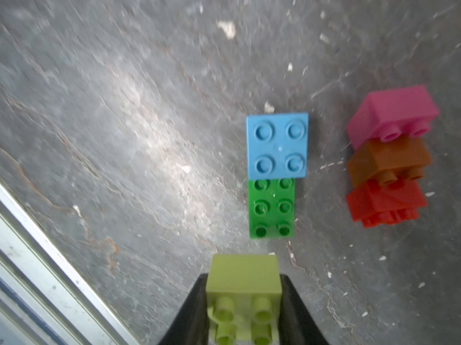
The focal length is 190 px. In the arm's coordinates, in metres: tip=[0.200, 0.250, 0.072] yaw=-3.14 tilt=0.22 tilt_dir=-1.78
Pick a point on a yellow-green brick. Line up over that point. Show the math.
Yellow-green brick: at (244, 273)
Spot straight below the gripper: (248, 283)
Offset right in the image ≈ -0.002 m
Offset up in the image ≈ 0.011 m
Image right, in the arm's axes = (cos(yaw), sin(yaw)) = (cos(-3.14), sin(-3.14)) = (-1.000, -0.002)
Image up, in the arm's axes = (-sin(yaw), cos(yaw)) = (0.002, -1.000)
Move = offset right × image right + offset up × image up = -0.002 × (-1.000, -0.002) + 0.011 × (0.002, -1.000) = (0.002, -0.011) m
Target = tip + move = (0.200, 0.250) + (0.002, -0.011) = (0.202, 0.239) m
Length of the move = √(0.002² + (-0.011)²) = 0.011 m
Lined up before the move (within 0.02 m)? 0.011 < 0.02, so yes
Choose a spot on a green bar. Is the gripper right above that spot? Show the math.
Green bar: at (272, 209)
Spot straight below the gripper: (248, 283)
Offset right in the image ≈ 0.019 m
Offset up in the image ≈ 0.018 m
Image right, in the arm's axes = (cos(yaw), sin(yaw)) = (cos(-3.14), sin(-3.14)) = (-1.000, -0.002)
Image up, in the arm's axes = (-sin(yaw), cos(yaw)) = (0.002, -1.000)
Move = offset right × image right + offset up × image up = 0.019 × (-1.000, -0.002) + 0.018 × (0.002, -1.000) = (-0.019, -0.018) m
Target = tip + move = (0.200, 0.250) + (-0.019, -0.018) = (0.181, 0.232) m
Length of the move = √((-0.019)² + (-0.018)²) = 0.026 m
Lined up (within 0.02 m)? 0.026 ≥ 0.02, so no
